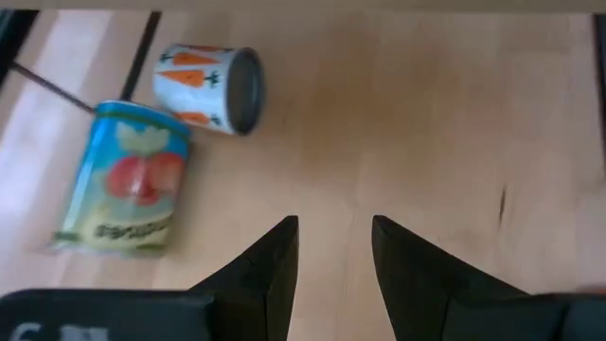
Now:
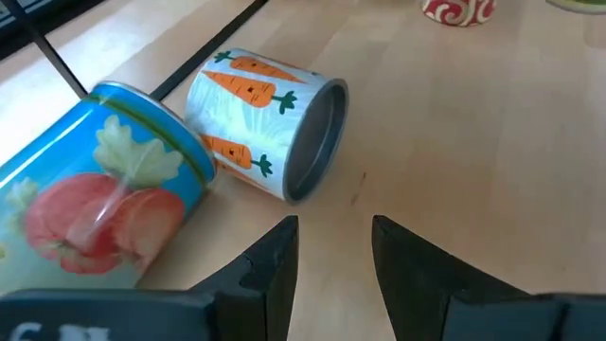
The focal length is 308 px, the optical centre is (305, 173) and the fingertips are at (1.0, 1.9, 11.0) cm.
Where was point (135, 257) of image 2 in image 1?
[168, 191]
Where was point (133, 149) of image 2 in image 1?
[139, 136]
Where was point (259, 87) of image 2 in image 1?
[194, 74]
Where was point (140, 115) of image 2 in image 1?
[133, 115]
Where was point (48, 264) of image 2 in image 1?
[128, 205]
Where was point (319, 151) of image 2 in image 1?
[253, 95]
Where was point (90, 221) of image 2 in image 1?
[137, 180]
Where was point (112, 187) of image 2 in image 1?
[138, 160]
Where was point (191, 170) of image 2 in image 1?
[176, 136]
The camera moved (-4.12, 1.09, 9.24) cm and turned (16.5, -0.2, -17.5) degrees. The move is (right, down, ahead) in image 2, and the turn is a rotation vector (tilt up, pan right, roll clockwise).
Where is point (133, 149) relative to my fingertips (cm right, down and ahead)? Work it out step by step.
Same point in image 1: (139, 136)
Lens distortion: small
With the camera's turn undone = (139, 136) rotated by (-16.5, 0.2, 17.5) degrees = (148, 176)
Shift in y = 176 - 149 = 27 px
Pixels from centre = 176 - 173 = 3 px
Depth = (focal length · move down - pixels from centre · move ahead) / shift = (308 · 1.09 - 3 · 9.24) / 27 = (335.72 - 27.72) / 27 = 308 / 27 = 11.4 cm
Right of the camera = (x - centre x) · depth / focal length = (133 - 305) · 11.4 / 308 = -6.4 cm
Down from the camera = (y - centre y) · depth / focal length = (149 - 173) · 11.4 / 308 = -0.9 cm
Offset = (right, down, depth) - fingertips = (-6.4, -0.9, 11.4) - (1.0, 1.9, 11.0) = (-7.4, -2.8, 0.4) cm
Would closing now pinch that exact spot? no
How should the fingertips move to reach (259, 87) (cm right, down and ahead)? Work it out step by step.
Same point in image 1: (194, 74)
Lens distortion: small
With the camera's turn undone = (194, 74) rotated by (-16.5, 0.2, 17.5) degrees = (222, 138)
Shift in y = 138 - 87 = 51 px
Pixels from centre = 138 - 173 = -35 px
Depth = (focal length · move down - pixels from centre · move ahead) / shift = (308 · 1.09 - (-35) · 9.24) / 51 = (335.72 - (-323.4)) / 51 = 659.12 / 51 = 12.9 cm
Right of the camera = (x - centre x) · depth / focal length = (259 - 305) · 12.9 / 308 = -1.9 cm
Down from the camera = (y - centre y) · depth / focal length = (87 - 173) · 12.9 / 308 = -3.6 cm
Offset = (right, down, depth) - fingertips = (-1.9, -3.6, 12.9) - (1.0, 1.9, 11.0) = (-2.9, -5.5, 1.9) cm
Would closing now pinch that exact spot? no
